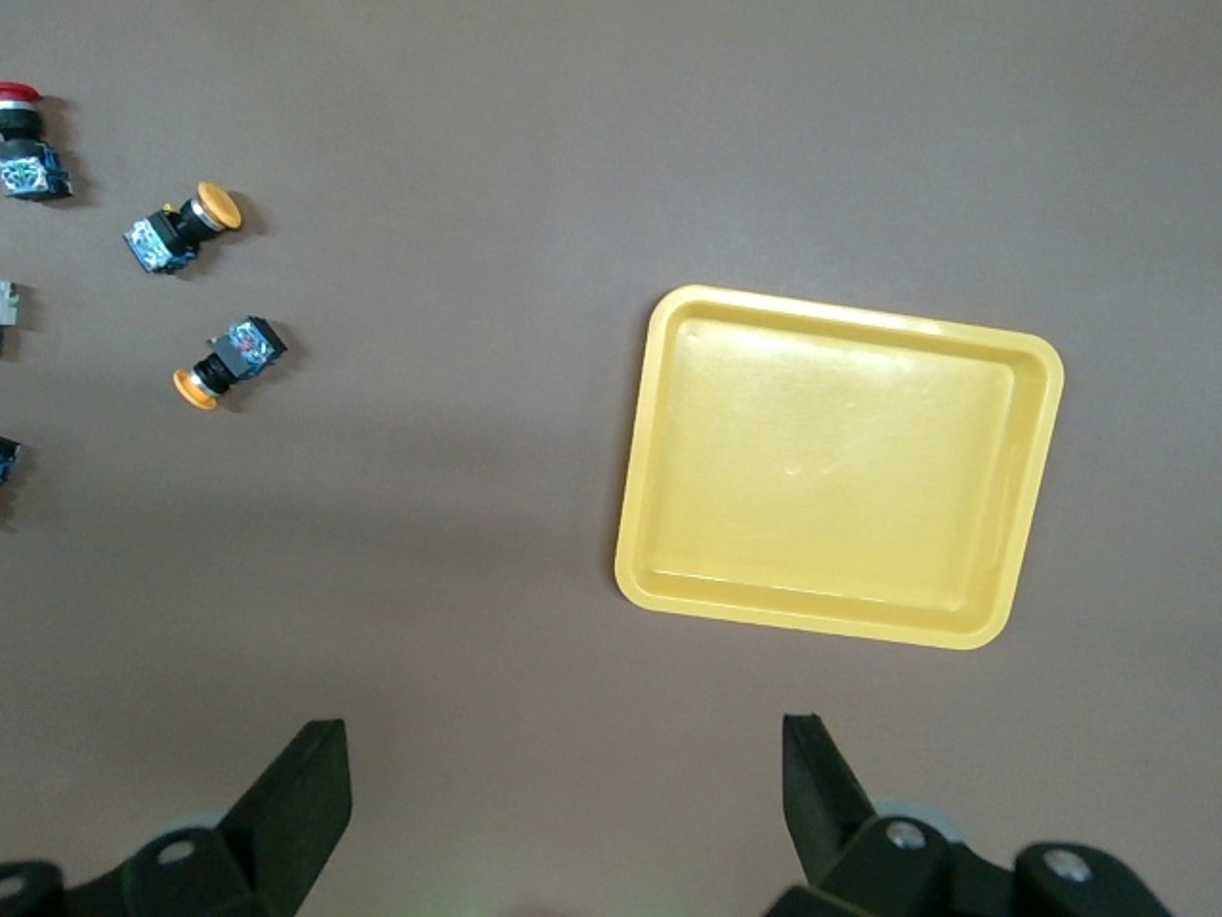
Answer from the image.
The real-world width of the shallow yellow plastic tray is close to 33 cm.
